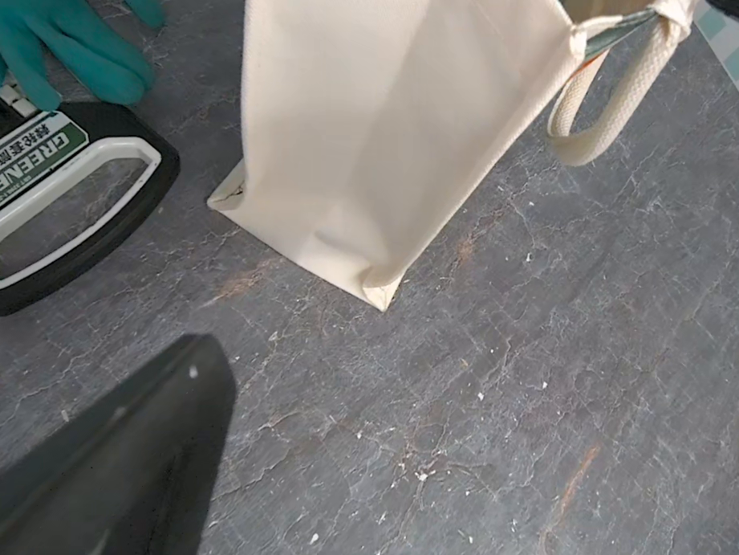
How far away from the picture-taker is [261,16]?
201 millimetres

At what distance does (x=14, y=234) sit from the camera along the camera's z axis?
0.325m

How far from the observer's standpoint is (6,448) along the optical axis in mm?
312

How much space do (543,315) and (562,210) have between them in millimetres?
89

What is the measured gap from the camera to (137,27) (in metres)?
0.397

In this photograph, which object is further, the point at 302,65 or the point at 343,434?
the point at 343,434

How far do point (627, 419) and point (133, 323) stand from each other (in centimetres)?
35.2

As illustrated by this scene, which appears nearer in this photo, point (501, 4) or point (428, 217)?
point (501, 4)

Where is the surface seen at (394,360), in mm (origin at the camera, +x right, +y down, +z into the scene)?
(19, 52, 373)

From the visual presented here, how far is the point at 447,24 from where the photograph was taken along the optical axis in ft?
0.568

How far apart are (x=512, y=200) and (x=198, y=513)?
37.4 centimetres

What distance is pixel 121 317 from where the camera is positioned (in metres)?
0.353

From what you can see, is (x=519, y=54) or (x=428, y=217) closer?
(x=519, y=54)

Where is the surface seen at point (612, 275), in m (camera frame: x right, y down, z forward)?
(0.208, -0.002, 0.433)

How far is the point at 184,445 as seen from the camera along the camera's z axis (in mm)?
91

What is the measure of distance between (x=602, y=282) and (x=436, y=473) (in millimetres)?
201

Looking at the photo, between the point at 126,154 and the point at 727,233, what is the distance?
20.31 inches

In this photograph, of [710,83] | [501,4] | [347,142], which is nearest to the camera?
[501,4]

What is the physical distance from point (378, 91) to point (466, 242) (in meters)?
0.214

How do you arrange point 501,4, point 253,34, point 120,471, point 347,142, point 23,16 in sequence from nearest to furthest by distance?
1. point 120,471
2. point 501,4
3. point 253,34
4. point 347,142
5. point 23,16

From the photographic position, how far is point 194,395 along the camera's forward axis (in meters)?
0.092

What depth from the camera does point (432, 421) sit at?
0.372 meters

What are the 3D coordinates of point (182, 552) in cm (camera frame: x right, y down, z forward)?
(-2.8, 3.9, 9.1)
